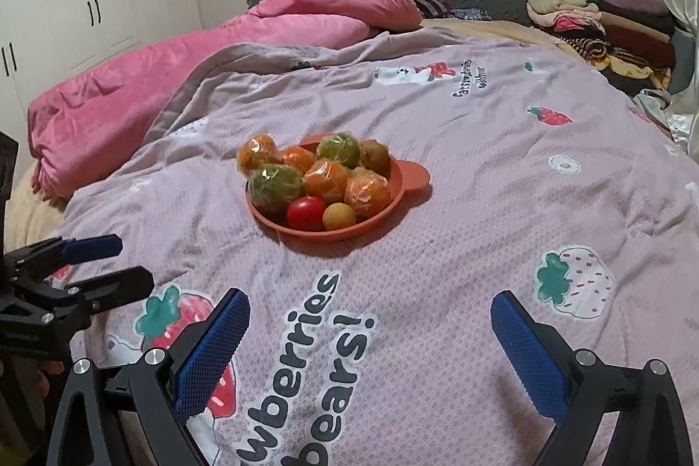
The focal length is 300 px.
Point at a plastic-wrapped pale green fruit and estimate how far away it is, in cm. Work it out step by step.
Position in the image: (341, 148)
Edges: (320, 142), (360, 154)
Size in pixels = √((360 − 320)² + (154 − 142)²) = 42 px
True size ≈ 3.9 cm
Distance = focal length × true size / size in pixels = 300 × 3.9 / 42 = 27.9 cm
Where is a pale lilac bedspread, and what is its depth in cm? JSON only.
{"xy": [371, 390], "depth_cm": 14.3}
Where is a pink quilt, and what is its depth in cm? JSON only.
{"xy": [347, 9], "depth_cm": 82.3}
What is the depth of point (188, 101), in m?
0.412
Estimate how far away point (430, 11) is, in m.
1.417
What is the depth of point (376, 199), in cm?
22.9
